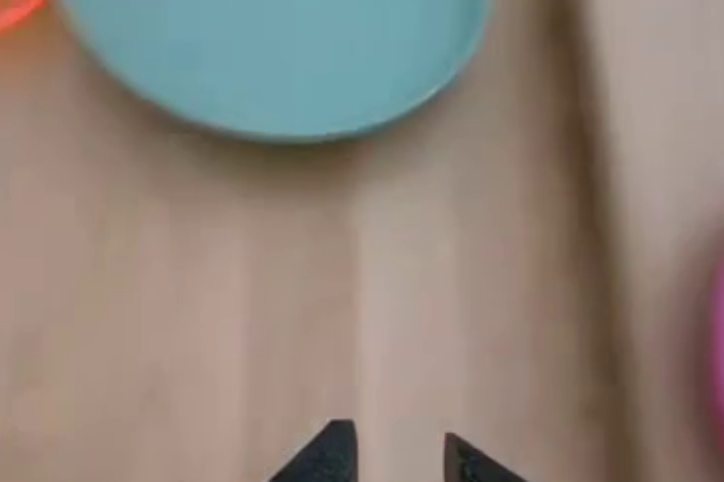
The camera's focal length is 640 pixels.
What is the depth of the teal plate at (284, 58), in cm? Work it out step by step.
Actual size ≈ 16.0 cm
Edges: (99, 59), (467, 59)
Size in the image = 467 - 99 = 368 px
Depth = focal length * actual size / size in the image = 640 * 16.0 / 368 = 27.8 cm
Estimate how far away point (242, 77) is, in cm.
28.9
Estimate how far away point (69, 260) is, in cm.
25.9
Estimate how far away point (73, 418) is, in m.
0.242
